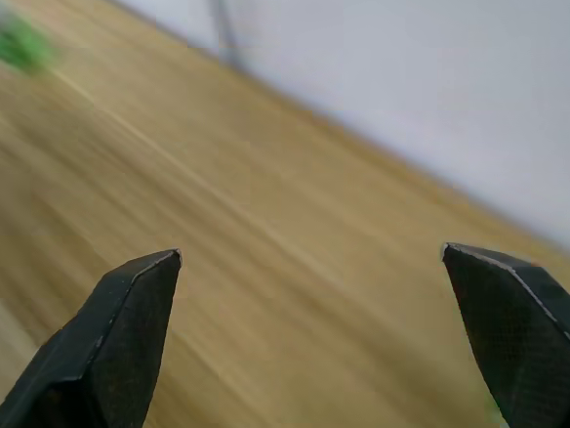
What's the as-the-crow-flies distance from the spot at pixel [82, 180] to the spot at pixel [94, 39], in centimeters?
It comes to 16.2 cm.
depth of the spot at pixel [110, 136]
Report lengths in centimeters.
Maybe 27.1 cm.
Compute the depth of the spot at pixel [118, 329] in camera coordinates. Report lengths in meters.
I'd estimate 0.065 m.
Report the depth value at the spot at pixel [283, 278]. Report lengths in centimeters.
Close to 21.3 cm.
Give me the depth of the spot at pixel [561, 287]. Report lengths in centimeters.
It's roughly 6.9 cm from the lens.
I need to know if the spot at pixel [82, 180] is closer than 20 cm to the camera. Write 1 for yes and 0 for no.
0
